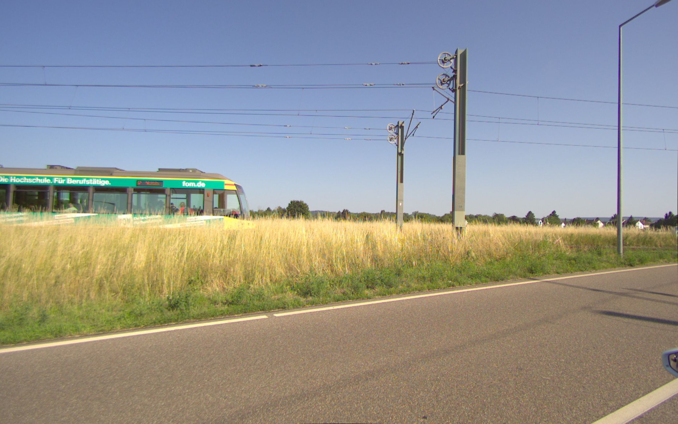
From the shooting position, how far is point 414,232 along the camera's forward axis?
10992 millimetres

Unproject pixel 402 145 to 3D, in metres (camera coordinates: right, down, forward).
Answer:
(3.82, -4.15, 21.75)

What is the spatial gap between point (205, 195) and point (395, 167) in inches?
449

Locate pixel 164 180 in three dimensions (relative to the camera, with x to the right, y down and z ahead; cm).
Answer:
(-853, -158, 1678)

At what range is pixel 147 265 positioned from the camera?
686 centimetres

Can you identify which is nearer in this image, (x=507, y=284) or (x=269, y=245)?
(x=507, y=284)

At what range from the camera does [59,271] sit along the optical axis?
19.4 ft

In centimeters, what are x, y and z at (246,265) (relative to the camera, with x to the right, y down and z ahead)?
(-205, 105, 750)

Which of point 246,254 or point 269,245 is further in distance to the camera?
point 269,245

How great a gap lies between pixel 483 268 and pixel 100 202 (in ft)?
40.0

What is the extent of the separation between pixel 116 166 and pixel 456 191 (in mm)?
15849

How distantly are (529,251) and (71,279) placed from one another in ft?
37.4

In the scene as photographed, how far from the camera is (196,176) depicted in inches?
669

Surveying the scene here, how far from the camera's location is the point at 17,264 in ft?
20.9

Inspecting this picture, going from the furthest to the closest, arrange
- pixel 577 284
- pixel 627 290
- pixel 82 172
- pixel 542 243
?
pixel 82 172 > pixel 542 243 > pixel 577 284 > pixel 627 290

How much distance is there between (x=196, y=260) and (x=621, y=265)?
11822 millimetres

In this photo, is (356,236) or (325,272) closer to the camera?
(325,272)

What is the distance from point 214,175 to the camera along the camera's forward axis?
17.1m

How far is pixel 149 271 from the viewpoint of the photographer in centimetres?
662

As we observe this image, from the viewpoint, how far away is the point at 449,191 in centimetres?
1266

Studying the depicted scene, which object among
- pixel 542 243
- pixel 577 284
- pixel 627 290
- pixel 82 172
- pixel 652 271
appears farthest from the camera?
pixel 82 172

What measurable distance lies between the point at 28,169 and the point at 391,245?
709 inches

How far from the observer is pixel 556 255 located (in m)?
11.5
